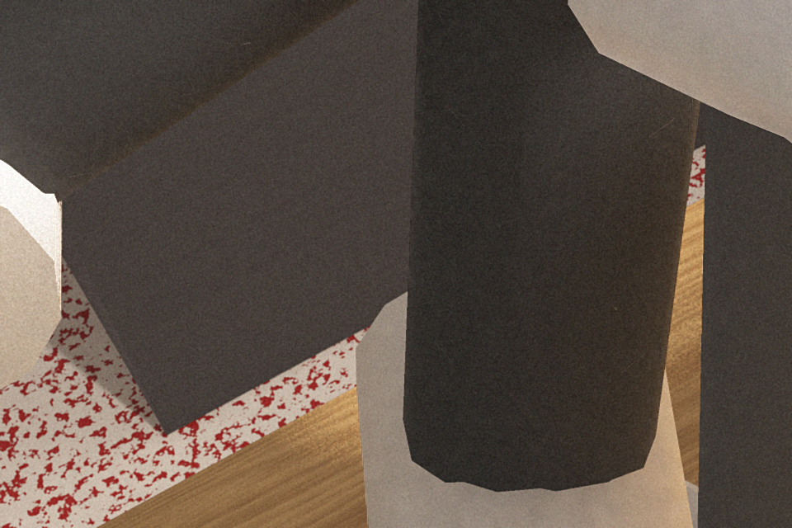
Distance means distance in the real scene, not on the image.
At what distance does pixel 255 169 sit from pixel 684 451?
0.81 m

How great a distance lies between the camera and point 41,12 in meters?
0.83

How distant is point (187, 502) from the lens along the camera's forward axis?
48.30 inches

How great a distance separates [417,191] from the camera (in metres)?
0.93

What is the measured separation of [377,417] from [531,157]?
19.6cm

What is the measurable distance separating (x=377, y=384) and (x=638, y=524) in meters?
0.11

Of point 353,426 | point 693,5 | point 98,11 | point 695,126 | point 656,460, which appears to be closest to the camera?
point 693,5

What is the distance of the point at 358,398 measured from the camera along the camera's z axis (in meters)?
1.08

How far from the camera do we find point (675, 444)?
104.5 cm

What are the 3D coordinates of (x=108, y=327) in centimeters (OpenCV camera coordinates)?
(-19.3, 4.3, 207.4)

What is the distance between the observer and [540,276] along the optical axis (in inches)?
35.80

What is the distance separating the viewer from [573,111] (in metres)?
0.86

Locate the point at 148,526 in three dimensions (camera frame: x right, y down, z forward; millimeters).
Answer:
(-98, 104, 1223)

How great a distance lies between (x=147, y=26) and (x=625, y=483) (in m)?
0.26

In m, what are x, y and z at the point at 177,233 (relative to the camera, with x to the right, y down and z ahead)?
(-0.139, -0.020, 1.958)

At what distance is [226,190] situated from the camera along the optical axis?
1.95 meters

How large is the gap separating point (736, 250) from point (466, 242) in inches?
9.29

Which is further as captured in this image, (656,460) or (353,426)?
(353,426)

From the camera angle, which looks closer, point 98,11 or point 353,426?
point 98,11

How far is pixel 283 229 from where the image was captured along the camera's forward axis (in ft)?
6.55

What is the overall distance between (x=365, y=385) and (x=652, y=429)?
0.361 feet

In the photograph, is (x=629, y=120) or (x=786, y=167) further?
(x=629, y=120)

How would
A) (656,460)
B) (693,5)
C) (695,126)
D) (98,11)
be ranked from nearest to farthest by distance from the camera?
(693,5) < (98,11) < (695,126) < (656,460)
